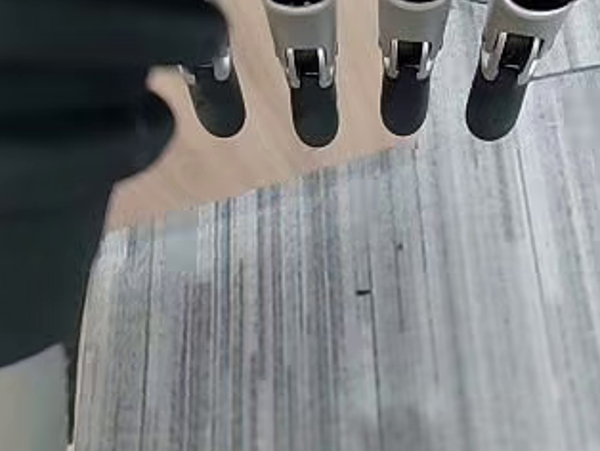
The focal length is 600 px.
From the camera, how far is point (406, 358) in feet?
2.119

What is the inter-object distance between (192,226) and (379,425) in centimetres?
34.1

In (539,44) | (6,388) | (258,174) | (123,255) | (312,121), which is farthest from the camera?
(123,255)

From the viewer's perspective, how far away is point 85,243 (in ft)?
0.192

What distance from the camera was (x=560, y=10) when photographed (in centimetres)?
12.0

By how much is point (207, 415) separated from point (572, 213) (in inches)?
18.29

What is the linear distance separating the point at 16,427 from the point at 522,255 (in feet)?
2.172

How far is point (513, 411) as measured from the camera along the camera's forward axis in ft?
1.970

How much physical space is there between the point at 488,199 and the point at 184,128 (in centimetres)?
35.1

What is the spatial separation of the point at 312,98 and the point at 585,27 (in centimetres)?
71.7

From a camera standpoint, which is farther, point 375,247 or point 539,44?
point 375,247

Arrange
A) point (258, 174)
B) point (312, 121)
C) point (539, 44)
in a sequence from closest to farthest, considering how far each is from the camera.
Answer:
point (539, 44) < point (312, 121) < point (258, 174)

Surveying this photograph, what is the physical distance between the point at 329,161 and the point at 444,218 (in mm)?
149

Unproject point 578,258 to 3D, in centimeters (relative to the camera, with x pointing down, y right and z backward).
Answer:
(3.6, 29.6, -64.9)

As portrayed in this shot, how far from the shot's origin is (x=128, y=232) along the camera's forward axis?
79.4cm

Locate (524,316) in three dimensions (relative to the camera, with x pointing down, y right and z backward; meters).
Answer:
(0.096, 0.237, -0.636)

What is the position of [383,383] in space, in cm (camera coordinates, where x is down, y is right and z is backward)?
(17.0, 8.9, -64.0)

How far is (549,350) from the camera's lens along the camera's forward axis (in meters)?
0.616

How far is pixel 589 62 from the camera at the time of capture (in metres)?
0.743

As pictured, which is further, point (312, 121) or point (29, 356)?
point (312, 121)

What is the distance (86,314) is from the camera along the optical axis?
75.9 centimetres

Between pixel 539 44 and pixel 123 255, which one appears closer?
pixel 539 44

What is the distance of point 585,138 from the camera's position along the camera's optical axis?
703mm
